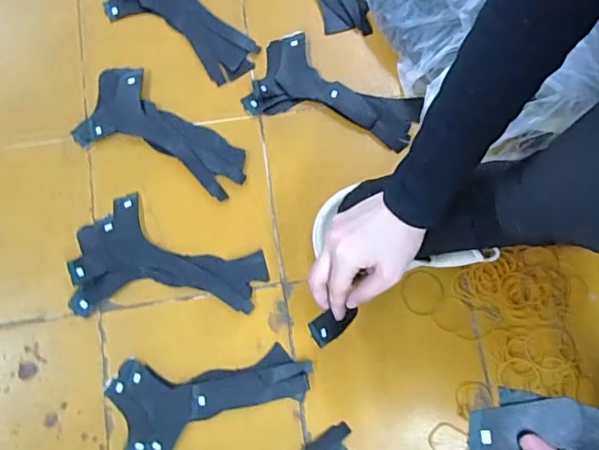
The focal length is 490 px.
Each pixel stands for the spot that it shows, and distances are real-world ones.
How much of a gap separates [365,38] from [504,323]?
369 mm

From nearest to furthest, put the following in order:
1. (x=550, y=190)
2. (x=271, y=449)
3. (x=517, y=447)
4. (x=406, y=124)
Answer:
1. (x=517, y=447)
2. (x=550, y=190)
3. (x=271, y=449)
4. (x=406, y=124)

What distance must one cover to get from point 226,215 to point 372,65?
25.4 centimetres

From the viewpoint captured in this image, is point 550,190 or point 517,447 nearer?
point 517,447

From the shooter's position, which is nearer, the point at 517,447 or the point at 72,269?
the point at 517,447

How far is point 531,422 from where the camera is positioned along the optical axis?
31.9cm

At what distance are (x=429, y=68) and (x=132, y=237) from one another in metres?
0.380

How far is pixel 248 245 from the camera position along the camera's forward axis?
0.545m

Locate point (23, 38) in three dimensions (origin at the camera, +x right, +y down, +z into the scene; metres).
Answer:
(-0.332, -0.225, 0.593)

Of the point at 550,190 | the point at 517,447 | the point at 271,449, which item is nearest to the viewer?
the point at 517,447

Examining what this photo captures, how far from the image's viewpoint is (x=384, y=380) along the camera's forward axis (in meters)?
0.527

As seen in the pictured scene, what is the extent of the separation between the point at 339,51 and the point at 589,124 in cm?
35.2

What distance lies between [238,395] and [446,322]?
0.777 feet

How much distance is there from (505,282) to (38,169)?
0.540 meters

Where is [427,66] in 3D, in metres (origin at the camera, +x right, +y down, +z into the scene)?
(0.144, -0.178, 0.554)

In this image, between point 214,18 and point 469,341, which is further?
point 214,18

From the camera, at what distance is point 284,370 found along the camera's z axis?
517 mm

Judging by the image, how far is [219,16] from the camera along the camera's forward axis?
0.602m

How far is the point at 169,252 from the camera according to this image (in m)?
0.540

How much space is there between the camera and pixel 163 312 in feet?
1.735

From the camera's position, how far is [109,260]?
0.532 m

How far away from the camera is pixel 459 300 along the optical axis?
54.1 centimetres

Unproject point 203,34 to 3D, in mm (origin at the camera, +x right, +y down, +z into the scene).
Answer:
(-117, -231, 597)
